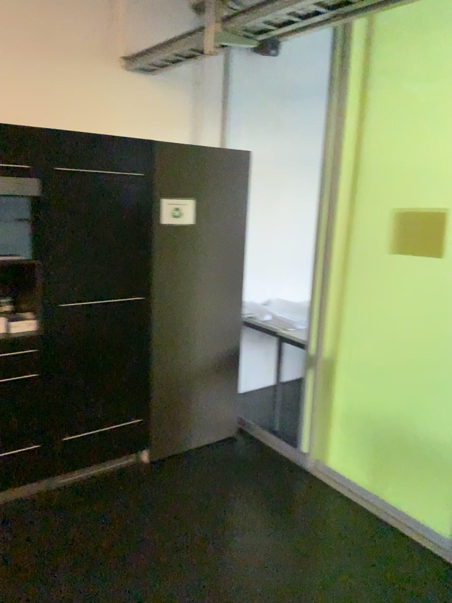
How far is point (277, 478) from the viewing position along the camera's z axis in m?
2.93

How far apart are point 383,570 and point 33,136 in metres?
2.53

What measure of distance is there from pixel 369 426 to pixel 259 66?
2699mm

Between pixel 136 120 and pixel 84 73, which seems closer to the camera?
pixel 84 73

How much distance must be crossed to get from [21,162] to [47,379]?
3.53 ft

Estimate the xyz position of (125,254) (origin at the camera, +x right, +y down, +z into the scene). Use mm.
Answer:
(-543, -219, 2703)

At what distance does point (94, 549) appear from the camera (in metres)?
2.27

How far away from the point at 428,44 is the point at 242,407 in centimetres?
290

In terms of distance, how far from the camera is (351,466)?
2.79m

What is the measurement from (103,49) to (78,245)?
1321 millimetres

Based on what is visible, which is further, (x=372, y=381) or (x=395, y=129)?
(x=372, y=381)

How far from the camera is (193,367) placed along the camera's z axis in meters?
3.13

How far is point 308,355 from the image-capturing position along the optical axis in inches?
115

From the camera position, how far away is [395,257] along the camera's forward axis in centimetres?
244

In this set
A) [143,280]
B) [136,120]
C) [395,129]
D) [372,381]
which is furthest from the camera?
[136,120]

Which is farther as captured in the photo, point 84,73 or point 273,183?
point 273,183

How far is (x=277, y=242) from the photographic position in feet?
13.8

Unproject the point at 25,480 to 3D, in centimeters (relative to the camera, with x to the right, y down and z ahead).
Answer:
(-106, 99, 267)

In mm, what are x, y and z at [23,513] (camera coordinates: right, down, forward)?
(-999, 1083, 2473)

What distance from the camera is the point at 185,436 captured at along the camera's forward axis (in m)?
3.21

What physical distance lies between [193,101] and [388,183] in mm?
1654

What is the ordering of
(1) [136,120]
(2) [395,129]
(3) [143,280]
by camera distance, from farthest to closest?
(1) [136,120]
(3) [143,280]
(2) [395,129]

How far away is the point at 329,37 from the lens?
290 cm
